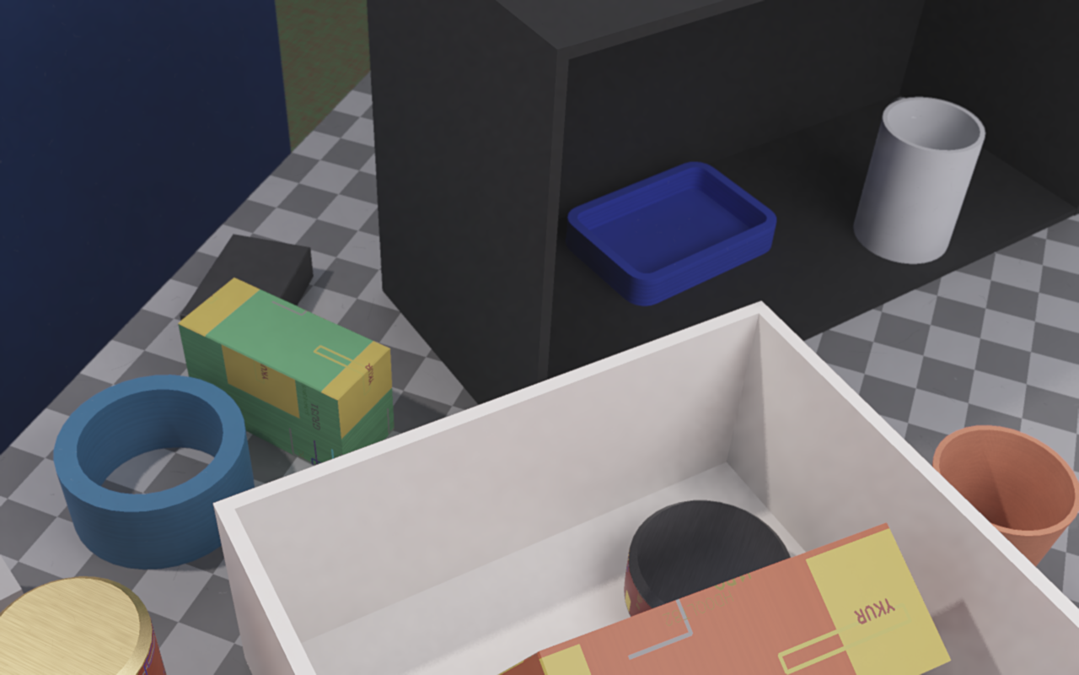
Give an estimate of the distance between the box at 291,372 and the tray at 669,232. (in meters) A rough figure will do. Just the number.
0.32
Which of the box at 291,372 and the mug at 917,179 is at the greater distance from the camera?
mug
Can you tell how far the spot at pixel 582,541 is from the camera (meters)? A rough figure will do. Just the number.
0.69
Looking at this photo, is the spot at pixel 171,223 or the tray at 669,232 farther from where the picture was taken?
spot at pixel 171,223
